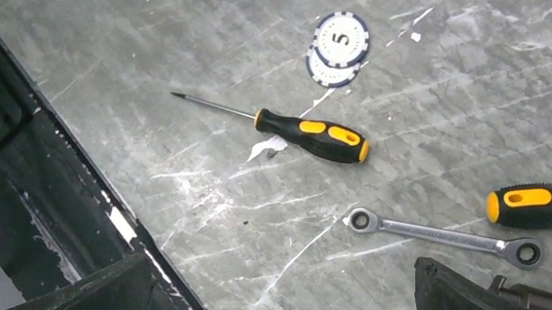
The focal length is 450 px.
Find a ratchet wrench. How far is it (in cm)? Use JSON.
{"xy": [440, 234], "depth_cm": 32.5}
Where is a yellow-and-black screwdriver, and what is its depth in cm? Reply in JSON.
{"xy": [311, 133], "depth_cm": 31.3}
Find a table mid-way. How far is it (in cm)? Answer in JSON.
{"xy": [265, 232], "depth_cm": 34.9}
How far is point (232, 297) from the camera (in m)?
0.357
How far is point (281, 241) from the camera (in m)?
0.347
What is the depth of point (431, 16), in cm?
31.7
